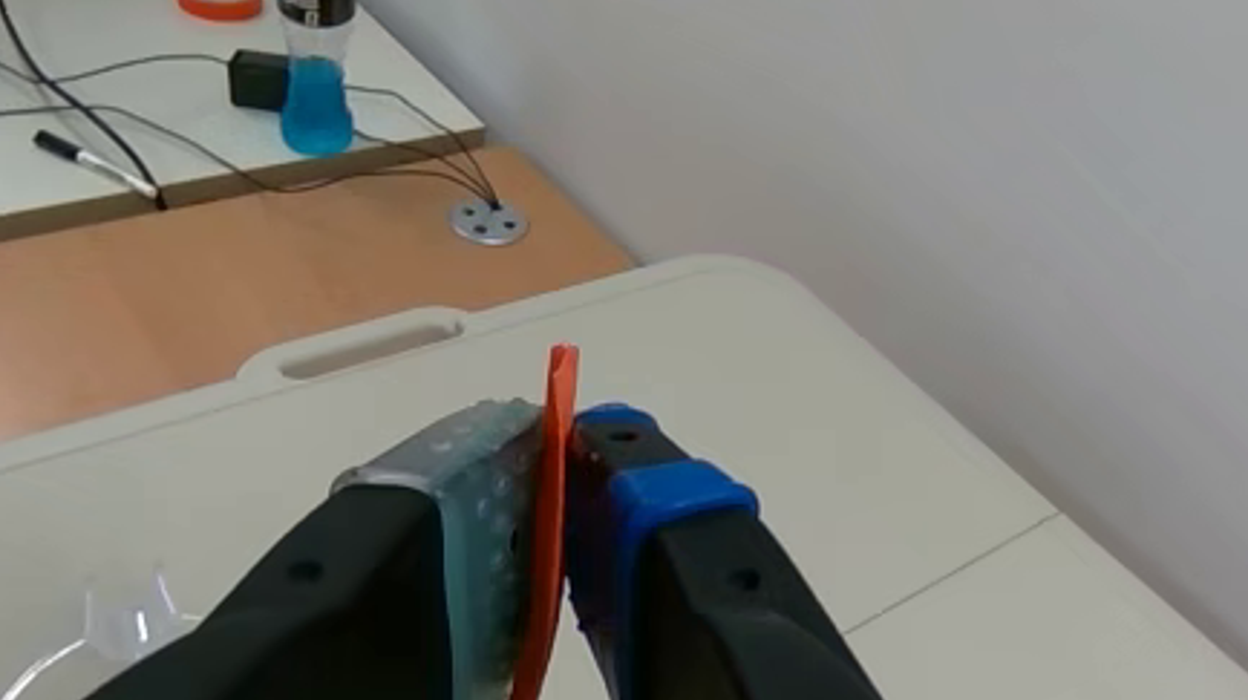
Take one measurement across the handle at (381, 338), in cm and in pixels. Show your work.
Real size ≈ 12.9 cm
Endpoints: (237, 378), (465, 316)
Size in pixels = √((465 - 237)² + (378 - 316)²) = 236 px
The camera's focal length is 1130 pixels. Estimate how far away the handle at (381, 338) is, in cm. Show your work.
Distance = focal length · real size / size in pixels = 1130 · 12.9 / 236 = 61.8 cm
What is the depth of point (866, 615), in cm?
54.5
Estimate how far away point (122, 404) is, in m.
0.82
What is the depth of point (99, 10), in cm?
119.1
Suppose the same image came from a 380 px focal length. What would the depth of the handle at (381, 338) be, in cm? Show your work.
Distance = focal length · real size / size in pixels = 380 · 12.9 / 236 = 20.8 cm
